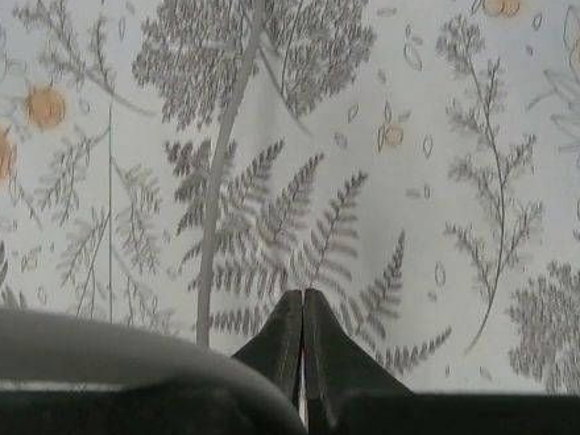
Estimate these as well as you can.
- Distance of pixel 390,108 from the lens in metres?
- Around 0.209 m.
- How far does pixel 575,294 sit from pixel 305,207 in metres?
- Around 0.112 m.
- Work out how far pixel 158,117 is from the camera's viewpoint. [metres]
- Around 0.233 m.
- Estimate how far pixel 390,108 lies from pixel 272,0 in the physical scene. [metres]
- Around 0.068 m.
